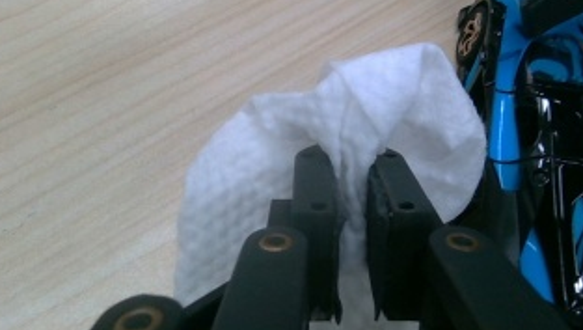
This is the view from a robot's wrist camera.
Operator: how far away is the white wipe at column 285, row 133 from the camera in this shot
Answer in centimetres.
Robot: 9.7 centimetres
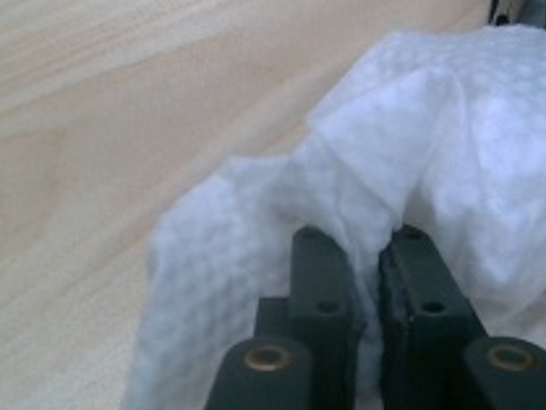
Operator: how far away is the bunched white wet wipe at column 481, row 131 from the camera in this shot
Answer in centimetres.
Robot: 7.8 centimetres
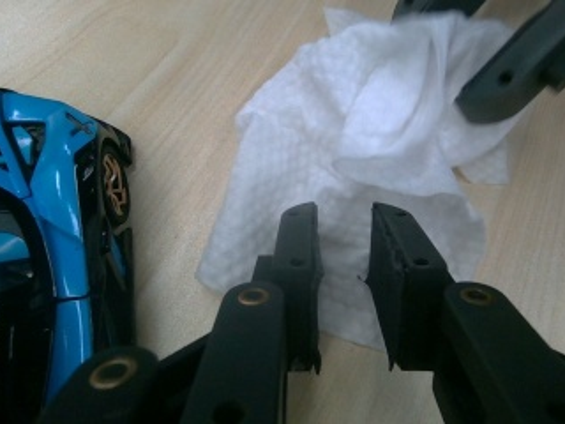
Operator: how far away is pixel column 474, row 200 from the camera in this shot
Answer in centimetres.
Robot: 12.2 centimetres
